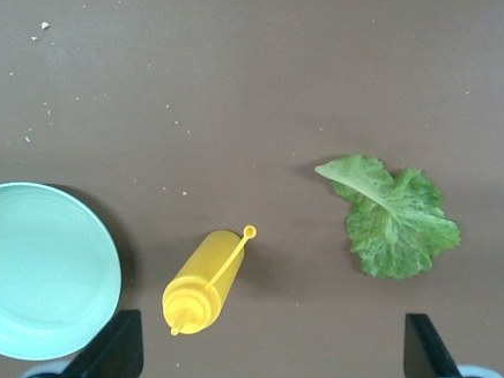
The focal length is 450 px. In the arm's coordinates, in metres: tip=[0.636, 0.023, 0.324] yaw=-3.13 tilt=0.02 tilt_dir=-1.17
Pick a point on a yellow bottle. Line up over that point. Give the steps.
Yellow bottle: at (194, 296)
Where the gripper would land: (297, 187)
Offset right in the picture ~ -0.077 m
Offset up in the picture ~ -0.062 m
Picture right, in the arm's axes = (cos(yaw), sin(yaw)) = (cos(-3.13), sin(-3.13)) = (-1.000, -0.012)
Picture up, in the arm's axes = (-sin(yaw), cos(yaw)) = (0.012, -1.000)
Move = offset right * picture right + offset up * picture up = -0.077 * (-1.000, -0.012) + (-0.062) * (0.012, -1.000) = (0.076, 0.063) m
New position = tip + move = (0.636, 0.023) + (0.076, 0.063) = (0.712, 0.086) m
Distance to move = sqrt(0.076**2 + 0.063**2) = 0.099 m
Already lined up (within 0.02 m)? 0.099 >= 0.02, so no
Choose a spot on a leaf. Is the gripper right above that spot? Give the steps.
Leaf: at (398, 224)
Where the gripper would land: (297, 187)
Offset right in the picture ~ 0.107 m
Offset up in the picture ~ -0.039 m
Picture right, in the arm's axes = (cos(yaw), sin(yaw)) = (cos(-3.13), sin(-3.13)) = (-1.000, -0.012)
Picture up, in the arm's axes = (-sin(yaw), cos(yaw)) = (0.012, -1.000)
Move = offset right * picture right + offset up * picture up = 0.107 * (-1.000, -0.012) + (-0.039) * (0.012, -1.000) = (-0.107, 0.038) m
New position = tip + move = (0.636, 0.023) + (-0.107, 0.038) = (0.529, 0.061) m
Distance to move = sqrt((-0.107)**2 + 0.038**2) = 0.114 m
Lined up (within 0.02 m)? 0.114 >= 0.02, so no
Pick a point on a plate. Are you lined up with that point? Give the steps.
Plate: at (28, 259)
Where the gripper would land: (297, 187)
Offset right in the picture ~ -0.300 m
Offset up in the picture ~ -0.078 m
Picture right, in the arm's axes = (cos(yaw), sin(yaw)) = (cos(-3.13), sin(-3.13)) = (-1.000, -0.012)
Picture up, in the arm's axes = (-sin(yaw), cos(yaw)) = (0.012, -1.000)
Move = offset right * picture right + offset up * picture up = -0.300 * (-1.000, -0.012) + (-0.078) * (0.012, -1.000) = (0.299, 0.082) m
New position = tip + move = (0.636, 0.023) + (0.299, 0.082) = (0.935, 0.105) m
Distance to move = sqrt(0.299**2 + 0.082**2) = 0.310 m
Lined up (within 0.02 m)? 0.310 >= 0.02, so no
